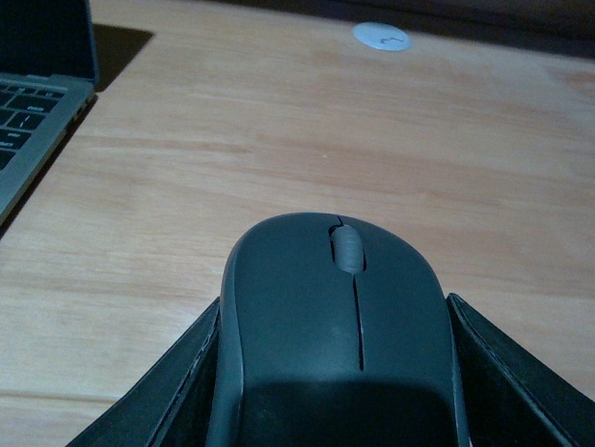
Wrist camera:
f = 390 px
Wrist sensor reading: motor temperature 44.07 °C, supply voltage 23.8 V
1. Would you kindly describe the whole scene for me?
A dark computer mouse is seen close up at the bottom of the view, with dark gripper fingers on either side of it. Beyond it is a pale wooden surface, with part of an open laptop at the upper left and a small, pale round disc near the far edge.
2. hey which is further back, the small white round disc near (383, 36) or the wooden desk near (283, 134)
small white round disc
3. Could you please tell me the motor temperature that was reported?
The reported motor temperature is 44.07 °C.
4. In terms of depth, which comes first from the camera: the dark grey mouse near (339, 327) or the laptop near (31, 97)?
dark grey mouse
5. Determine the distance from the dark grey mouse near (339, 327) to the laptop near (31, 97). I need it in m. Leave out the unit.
0.308
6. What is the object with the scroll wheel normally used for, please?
Controlling a computer's pointer
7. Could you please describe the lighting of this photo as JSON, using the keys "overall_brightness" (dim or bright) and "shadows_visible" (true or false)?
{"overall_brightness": "dim", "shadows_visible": true}
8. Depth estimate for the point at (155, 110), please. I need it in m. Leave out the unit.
0.309
